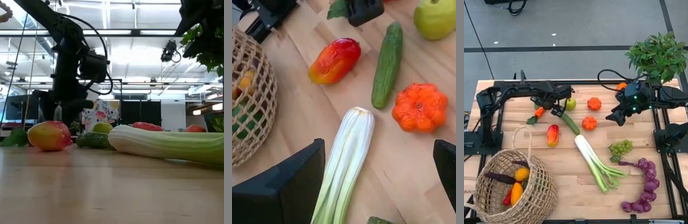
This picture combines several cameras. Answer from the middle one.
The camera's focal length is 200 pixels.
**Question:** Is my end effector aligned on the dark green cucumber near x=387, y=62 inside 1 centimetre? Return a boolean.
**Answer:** False

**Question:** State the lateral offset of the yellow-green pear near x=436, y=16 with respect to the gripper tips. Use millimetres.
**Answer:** right by 100

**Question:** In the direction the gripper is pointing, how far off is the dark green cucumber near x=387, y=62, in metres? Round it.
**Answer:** 0.26

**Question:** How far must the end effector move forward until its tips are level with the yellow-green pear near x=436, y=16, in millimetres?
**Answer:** 239

